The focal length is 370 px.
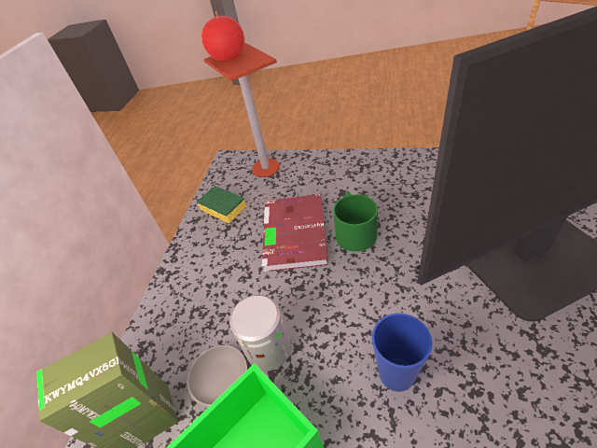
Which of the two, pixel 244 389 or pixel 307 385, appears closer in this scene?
pixel 244 389

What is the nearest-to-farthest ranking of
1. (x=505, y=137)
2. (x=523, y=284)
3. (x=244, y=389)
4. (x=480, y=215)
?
(x=505, y=137)
(x=480, y=215)
(x=244, y=389)
(x=523, y=284)

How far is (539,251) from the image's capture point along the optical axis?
644mm

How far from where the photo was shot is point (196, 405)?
56.7 centimetres

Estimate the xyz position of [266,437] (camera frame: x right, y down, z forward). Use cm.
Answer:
(-4.5, 29.7, 52.1)

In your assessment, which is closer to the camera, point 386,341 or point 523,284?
point 386,341

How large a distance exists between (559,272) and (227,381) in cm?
57.4

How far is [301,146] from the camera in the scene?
2477 millimetres

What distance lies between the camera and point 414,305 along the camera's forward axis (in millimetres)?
631

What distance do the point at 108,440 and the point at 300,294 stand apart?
0.35 meters

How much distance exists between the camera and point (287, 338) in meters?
0.58

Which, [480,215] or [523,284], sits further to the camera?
[523,284]

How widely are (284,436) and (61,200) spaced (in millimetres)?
799

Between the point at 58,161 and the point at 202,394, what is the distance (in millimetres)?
710

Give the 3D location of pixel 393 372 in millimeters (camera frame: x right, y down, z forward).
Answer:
(121, 191, 478)

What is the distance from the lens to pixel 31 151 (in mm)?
857

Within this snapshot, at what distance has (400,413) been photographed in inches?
20.54

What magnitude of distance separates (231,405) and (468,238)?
0.39 m

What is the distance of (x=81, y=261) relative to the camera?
101.1cm

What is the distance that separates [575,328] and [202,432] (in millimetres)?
562

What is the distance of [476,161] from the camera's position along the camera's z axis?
0.39 m

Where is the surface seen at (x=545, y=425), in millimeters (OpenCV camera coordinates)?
(323, 263, 489)

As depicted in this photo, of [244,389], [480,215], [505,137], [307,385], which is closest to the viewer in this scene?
[505,137]
